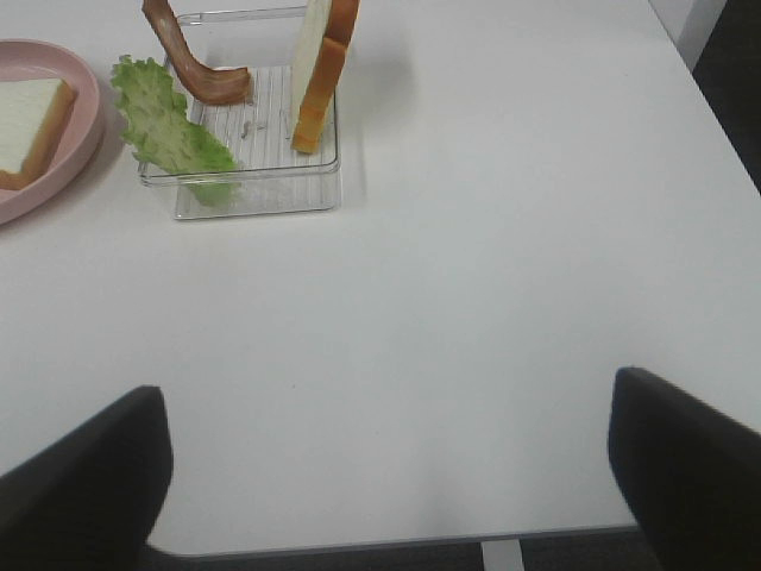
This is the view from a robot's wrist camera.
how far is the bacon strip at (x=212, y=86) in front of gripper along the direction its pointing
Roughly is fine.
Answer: The forward distance from the fingertips along the approach axis to the bacon strip at (x=212, y=86) is 409 millimetres.
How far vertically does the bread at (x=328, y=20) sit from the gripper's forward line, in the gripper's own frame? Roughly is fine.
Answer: The up/down offset of the bread at (x=328, y=20) from the tool axis, in the gripper frame, is 81 millimetres up.
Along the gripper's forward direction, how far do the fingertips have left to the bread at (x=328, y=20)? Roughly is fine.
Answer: Counting only the direction the gripper points, the bread at (x=328, y=20) is ahead of the jaw tips by 304 millimetres.
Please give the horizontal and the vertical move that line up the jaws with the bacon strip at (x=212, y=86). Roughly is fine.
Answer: For the TCP to aim directly at the bacon strip at (x=212, y=86), the required in-plane correction is 129 millimetres to the left and 34 millimetres up.
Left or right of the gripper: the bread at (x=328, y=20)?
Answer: The bread at (x=328, y=20) is positioned to the gripper's left.
